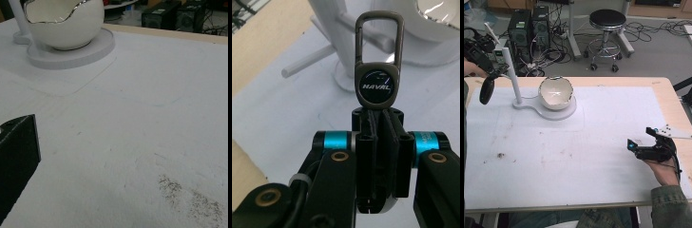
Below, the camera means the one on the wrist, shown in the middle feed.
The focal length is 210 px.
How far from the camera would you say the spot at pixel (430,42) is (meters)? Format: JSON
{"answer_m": 0.292}
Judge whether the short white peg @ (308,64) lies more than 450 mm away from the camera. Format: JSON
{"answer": false}
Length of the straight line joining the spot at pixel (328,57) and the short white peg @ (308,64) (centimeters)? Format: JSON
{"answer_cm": 3.2}
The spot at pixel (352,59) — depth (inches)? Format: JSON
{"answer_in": 9.5}
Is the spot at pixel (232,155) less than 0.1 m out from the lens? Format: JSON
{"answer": false}
